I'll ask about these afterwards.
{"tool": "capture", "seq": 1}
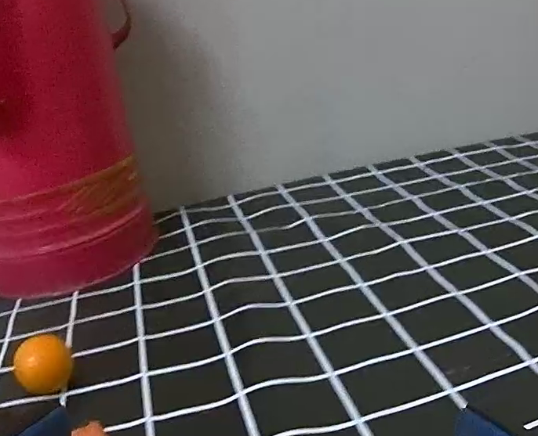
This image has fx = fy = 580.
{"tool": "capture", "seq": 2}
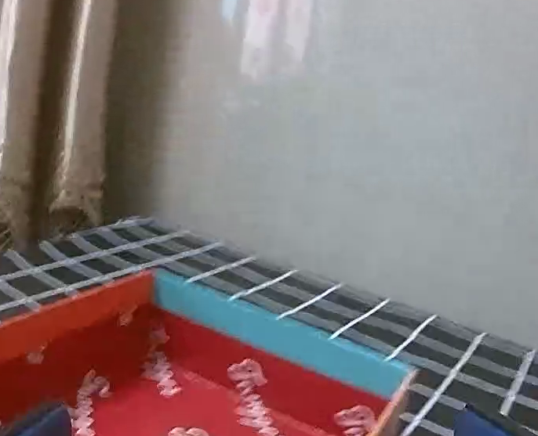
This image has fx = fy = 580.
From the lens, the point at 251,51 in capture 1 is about 21 inches away.
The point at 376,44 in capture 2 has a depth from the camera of 21 inches.
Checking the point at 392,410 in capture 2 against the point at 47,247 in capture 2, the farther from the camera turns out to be the point at 47,247 in capture 2.
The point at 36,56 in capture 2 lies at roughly 24 inches from the camera.
